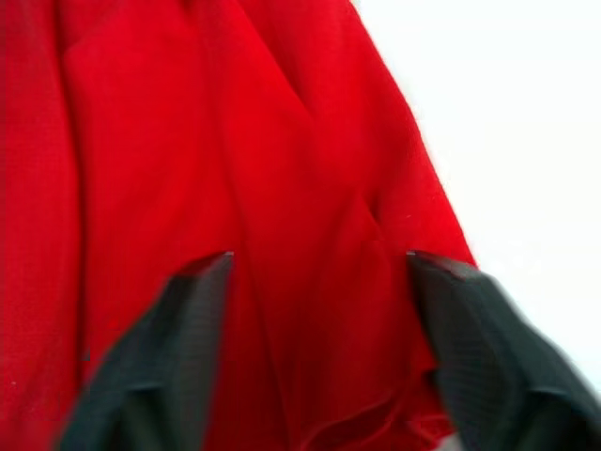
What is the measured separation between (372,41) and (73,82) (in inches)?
4.58

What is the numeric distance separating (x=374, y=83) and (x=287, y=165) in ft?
0.155

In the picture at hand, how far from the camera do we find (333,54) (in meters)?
0.136

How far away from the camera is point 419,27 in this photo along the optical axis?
0.469ft

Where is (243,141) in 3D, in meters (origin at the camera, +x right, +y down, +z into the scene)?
(-0.019, -0.028, 0.125)

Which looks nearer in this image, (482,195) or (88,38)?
(482,195)

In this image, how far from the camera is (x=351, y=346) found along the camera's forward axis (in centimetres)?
8.7

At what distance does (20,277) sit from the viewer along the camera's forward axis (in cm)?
10.7

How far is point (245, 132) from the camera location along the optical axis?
0.416 feet

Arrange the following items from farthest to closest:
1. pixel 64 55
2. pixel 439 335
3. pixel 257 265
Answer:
pixel 64 55 > pixel 257 265 > pixel 439 335

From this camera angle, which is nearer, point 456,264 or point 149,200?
point 456,264

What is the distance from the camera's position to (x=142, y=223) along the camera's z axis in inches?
4.61

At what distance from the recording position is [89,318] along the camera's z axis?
0.104 meters

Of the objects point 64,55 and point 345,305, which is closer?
point 345,305

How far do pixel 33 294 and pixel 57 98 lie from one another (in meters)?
0.075

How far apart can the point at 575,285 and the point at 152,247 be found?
0.399 ft

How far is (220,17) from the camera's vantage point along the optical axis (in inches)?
5.69

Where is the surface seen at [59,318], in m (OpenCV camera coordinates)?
(-0.068, 0.027, 0.102)

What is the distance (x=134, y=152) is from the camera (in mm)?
129

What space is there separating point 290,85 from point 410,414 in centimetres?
11.1

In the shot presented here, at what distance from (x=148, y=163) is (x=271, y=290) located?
2.54 inches

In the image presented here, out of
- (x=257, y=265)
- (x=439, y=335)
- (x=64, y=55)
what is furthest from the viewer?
(x=64, y=55)

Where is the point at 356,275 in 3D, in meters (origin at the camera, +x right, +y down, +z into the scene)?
(0.014, 0.014, 0.096)
